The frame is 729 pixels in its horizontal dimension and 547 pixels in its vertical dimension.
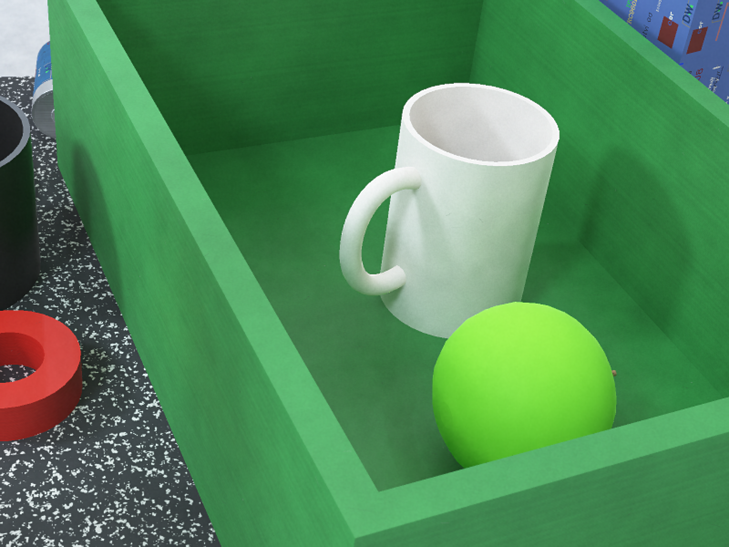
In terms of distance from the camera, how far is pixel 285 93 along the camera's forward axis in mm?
679

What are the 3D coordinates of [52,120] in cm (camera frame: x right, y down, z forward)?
(-17.5, -8.6, 67.3)

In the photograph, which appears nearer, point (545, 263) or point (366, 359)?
point (366, 359)

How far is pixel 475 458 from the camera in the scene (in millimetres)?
471

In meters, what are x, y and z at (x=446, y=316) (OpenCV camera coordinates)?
(0.039, 0.020, 0.567)

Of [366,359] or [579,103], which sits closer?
[366,359]

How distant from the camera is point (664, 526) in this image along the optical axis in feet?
1.286

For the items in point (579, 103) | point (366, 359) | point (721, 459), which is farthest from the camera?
point (579, 103)

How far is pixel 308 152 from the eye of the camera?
693 millimetres

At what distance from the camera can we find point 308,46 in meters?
0.667

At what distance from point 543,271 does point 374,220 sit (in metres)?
0.094

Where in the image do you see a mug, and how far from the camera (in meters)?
[456, 206], 0.530 meters

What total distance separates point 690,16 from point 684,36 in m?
0.010

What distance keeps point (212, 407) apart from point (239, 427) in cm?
3.2

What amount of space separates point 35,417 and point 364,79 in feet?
0.973

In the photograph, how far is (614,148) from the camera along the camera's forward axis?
605 millimetres

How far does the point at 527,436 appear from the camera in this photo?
45.6 centimetres

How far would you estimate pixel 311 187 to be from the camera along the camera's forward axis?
0.665 m
